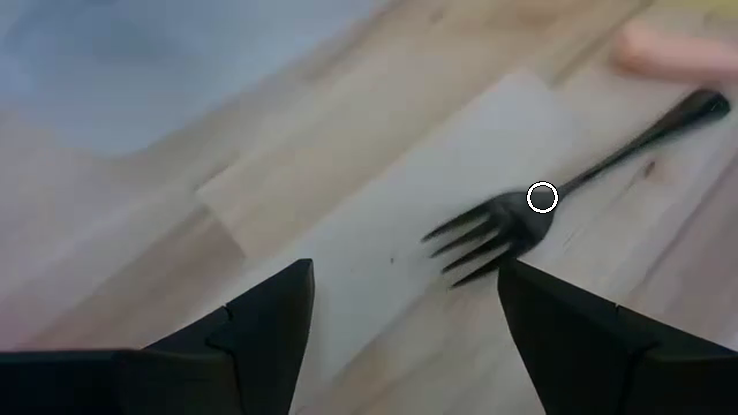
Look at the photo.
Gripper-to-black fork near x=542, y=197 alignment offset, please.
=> 5.7 cm right / 1.0 cm up
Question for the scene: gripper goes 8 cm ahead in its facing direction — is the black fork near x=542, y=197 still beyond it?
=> no
